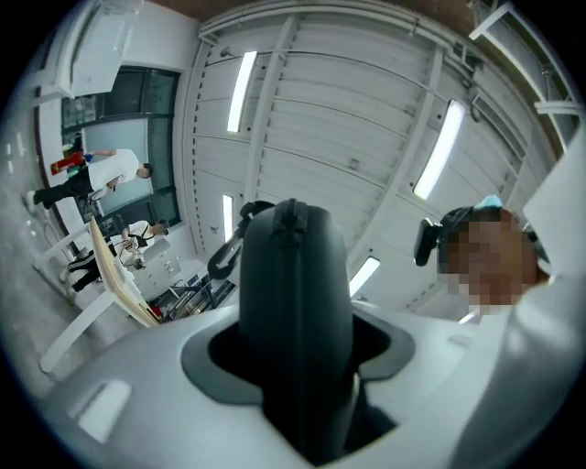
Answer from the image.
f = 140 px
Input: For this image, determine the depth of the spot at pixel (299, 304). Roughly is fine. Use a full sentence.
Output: Along the camera's viewing axis, the spot at pixel (299, 304) is 3 in out.
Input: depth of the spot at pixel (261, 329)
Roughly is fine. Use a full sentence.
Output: The depth of the spot at pixel (261, 329) is 3 in.
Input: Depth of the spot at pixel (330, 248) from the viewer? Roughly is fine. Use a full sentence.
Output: From the viewpoint of this photo, the spot at pixel (330, 248) is 3 in away.
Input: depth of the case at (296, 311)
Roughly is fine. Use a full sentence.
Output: The camera sees the case at (296, 311) at a depth of 3 in.
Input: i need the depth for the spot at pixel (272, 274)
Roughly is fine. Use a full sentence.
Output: The distance between the camera and the spot at pixel (272, 274) comes out to 3 in.
